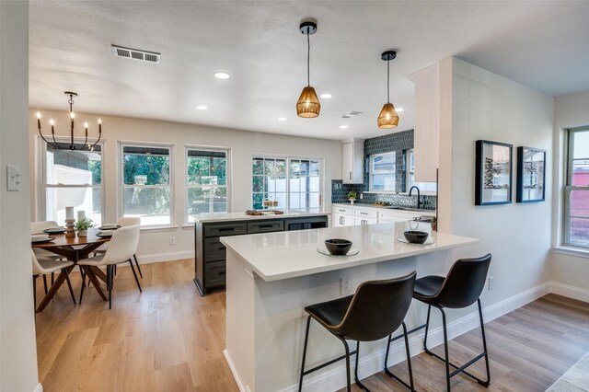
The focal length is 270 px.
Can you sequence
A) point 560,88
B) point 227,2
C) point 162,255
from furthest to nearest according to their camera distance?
point 162,255 > point 560,88 > point 227,2

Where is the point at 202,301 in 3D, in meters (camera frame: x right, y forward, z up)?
(-1.06, 3.11, -1.21)

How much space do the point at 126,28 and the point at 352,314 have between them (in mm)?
2332

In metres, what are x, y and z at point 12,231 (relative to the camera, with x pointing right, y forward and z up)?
(-1.37, 1.31, -0.17)

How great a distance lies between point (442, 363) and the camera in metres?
2.06

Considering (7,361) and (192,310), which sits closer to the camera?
(7,361)

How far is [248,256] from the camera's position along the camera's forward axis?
1528mm

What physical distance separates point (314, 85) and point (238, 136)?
270 centimetres

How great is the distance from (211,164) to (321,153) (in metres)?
2.53

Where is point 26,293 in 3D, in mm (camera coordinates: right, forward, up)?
(-1432, 1440, -518)

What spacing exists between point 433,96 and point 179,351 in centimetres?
312

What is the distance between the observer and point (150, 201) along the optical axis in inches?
185

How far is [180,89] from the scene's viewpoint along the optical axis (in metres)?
3.07

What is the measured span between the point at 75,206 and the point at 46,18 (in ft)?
10.8

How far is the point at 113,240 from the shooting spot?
2.95 metres

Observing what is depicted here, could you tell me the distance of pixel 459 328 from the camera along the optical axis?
2457 mm

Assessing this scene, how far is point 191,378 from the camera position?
1.88 metres

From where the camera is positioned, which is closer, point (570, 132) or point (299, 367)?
point (299, 367)

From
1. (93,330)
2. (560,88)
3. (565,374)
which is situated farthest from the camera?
(560,88)

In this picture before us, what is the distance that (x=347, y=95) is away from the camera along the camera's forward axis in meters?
3.25

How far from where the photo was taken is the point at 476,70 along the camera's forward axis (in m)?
2.46

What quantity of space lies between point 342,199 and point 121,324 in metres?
5.08
